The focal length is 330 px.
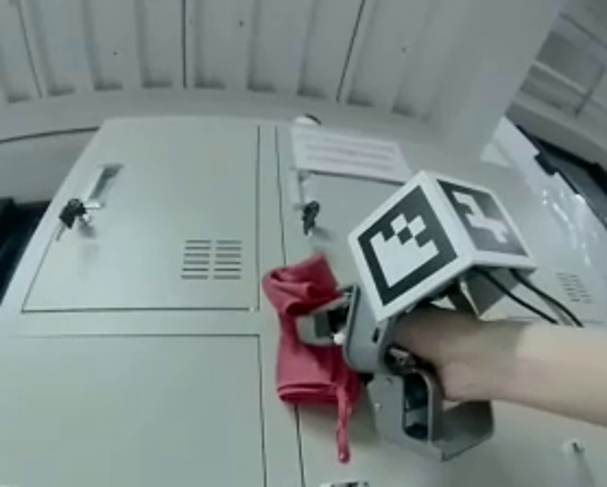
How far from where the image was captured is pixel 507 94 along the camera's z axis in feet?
4.574

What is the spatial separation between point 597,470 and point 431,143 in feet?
5.191

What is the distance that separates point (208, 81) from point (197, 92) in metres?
0.073

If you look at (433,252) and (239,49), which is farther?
(239,49)

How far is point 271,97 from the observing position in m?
1.632

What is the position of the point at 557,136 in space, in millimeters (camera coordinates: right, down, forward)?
(3165, -1572, 3743)

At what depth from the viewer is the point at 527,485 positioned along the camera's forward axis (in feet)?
0.751

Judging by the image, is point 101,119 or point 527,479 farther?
point 101,119

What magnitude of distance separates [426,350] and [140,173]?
470 mm

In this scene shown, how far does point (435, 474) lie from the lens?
0.760ft

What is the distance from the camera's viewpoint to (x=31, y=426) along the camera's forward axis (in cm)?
21.0

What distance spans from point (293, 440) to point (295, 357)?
0.073 metres

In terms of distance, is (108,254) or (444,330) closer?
(444,330)

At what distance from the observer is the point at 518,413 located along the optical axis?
0.289 meters

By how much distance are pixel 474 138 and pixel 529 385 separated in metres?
1.673

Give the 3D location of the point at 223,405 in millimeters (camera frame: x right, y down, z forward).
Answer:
(-71, 136, 256)

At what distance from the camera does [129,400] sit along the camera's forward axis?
24.5 cm

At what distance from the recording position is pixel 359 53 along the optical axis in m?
1.533

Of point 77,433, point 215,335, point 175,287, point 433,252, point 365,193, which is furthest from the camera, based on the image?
point 365,193

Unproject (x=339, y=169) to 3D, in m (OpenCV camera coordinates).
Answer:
(0.058, -0.123, 0.560)

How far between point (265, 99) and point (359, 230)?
1566mm

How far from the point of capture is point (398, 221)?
19.0 cm

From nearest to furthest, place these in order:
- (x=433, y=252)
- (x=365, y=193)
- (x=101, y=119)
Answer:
(x=433, y=252)
(x=365, y=193)
(x=101, y=119)
